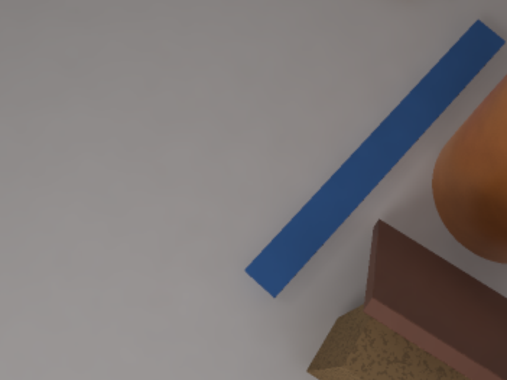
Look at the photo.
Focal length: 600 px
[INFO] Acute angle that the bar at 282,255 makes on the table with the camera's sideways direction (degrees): 48
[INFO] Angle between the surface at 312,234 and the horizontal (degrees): 0
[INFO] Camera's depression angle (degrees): 71
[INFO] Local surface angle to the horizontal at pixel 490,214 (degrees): 89
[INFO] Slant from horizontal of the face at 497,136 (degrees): 89
